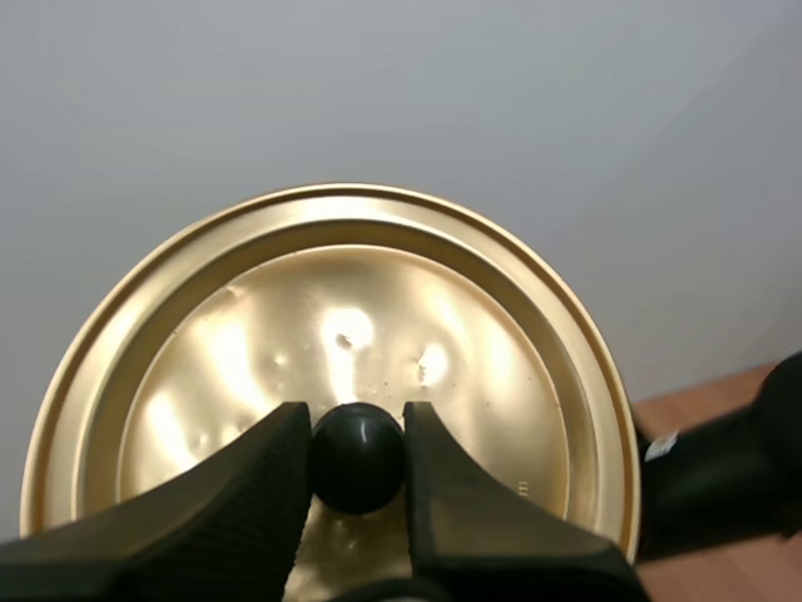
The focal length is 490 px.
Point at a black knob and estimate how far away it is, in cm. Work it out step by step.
Position in the image: (357, 439)
Endpoints: (357, 403), (357, 513)
Size in the image = 513 - 403 = 110 px
Physical size ≈ 2.7 cm
Distance = focal length · physical size / size in the image = 490 · 2.7 / 110 = 12.0 cm
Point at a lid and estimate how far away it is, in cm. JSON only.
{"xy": [327, 295], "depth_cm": 15.6}
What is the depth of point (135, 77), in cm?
31.4
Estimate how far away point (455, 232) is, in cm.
16.0
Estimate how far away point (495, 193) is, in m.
0.42
